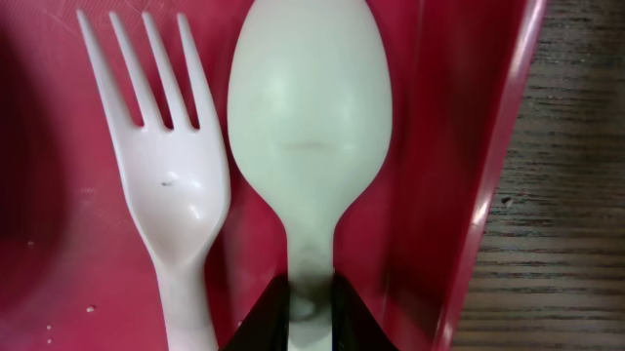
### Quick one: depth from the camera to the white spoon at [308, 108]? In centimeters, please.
~6 cm.

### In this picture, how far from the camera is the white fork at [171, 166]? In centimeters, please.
~7 cm.

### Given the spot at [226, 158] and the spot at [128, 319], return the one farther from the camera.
The spot at [128, 319].

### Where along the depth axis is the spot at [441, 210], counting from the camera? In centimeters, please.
~7 cm.

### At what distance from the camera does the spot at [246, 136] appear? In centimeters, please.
~7 cm.

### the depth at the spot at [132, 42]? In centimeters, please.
~7 cm.

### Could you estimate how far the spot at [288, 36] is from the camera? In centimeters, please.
~6 cm.

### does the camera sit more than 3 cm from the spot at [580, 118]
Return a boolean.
True

